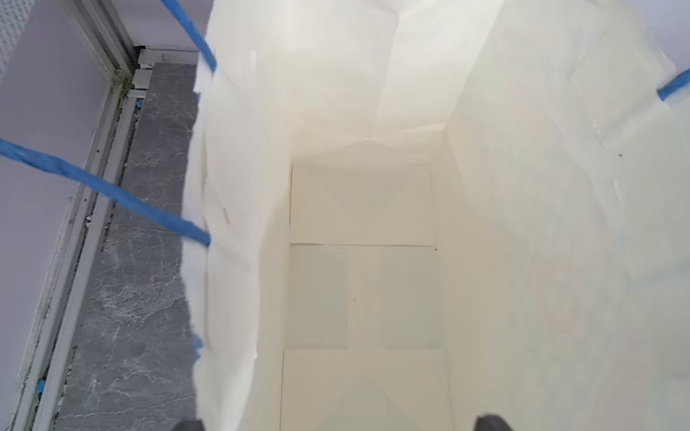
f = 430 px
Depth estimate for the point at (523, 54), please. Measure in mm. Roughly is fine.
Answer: 229 millimeters
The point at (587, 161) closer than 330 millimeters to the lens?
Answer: yes
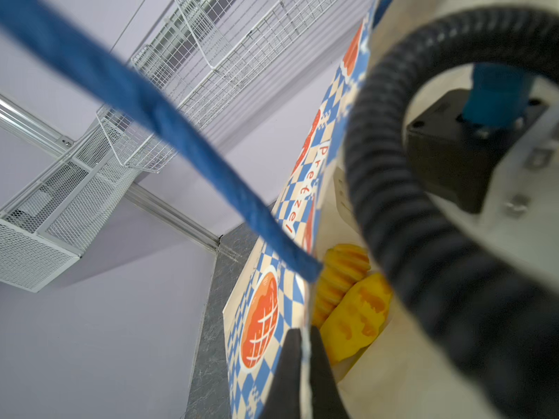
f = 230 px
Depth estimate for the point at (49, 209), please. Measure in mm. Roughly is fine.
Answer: 479 millimeters
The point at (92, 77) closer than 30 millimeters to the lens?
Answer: no
